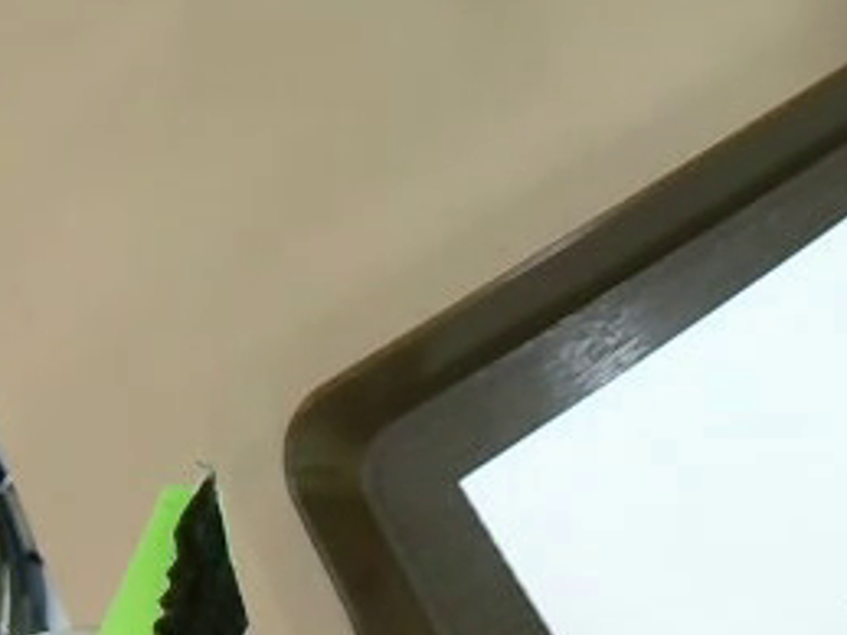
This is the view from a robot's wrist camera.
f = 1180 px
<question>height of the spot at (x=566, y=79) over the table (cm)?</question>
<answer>0.0 cm.</answer>
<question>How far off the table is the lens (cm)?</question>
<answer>43.3 cm.</answer>
